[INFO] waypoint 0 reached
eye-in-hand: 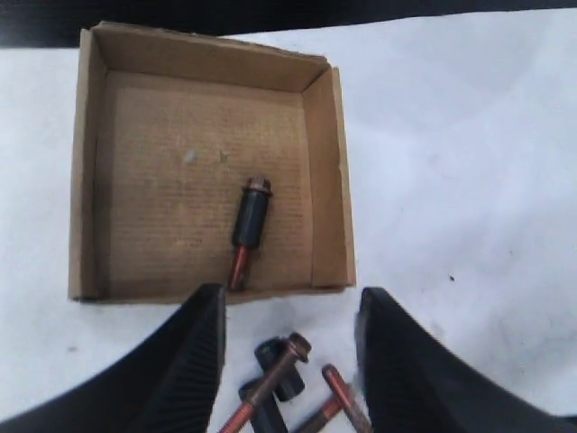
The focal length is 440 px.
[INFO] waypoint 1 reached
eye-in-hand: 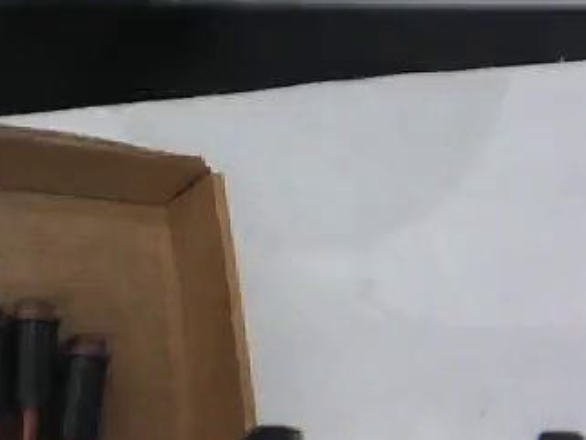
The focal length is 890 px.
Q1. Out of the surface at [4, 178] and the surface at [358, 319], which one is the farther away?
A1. The surface at [358, 319].

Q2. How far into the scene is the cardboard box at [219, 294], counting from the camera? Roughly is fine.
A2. 40 cm.

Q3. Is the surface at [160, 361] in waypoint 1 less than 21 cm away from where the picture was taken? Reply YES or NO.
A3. NO.

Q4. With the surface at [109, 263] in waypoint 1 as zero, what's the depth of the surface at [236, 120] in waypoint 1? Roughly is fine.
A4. 8 cm.

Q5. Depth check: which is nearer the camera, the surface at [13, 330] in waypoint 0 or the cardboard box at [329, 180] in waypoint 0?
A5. The surface at [13, 330] in waypoint 0.

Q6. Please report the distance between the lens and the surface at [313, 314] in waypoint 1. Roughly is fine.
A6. 47 cm.

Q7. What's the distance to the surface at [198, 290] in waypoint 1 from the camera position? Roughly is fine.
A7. 42 cm.

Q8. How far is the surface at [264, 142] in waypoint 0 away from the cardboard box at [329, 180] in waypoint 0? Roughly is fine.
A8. 5 cm.

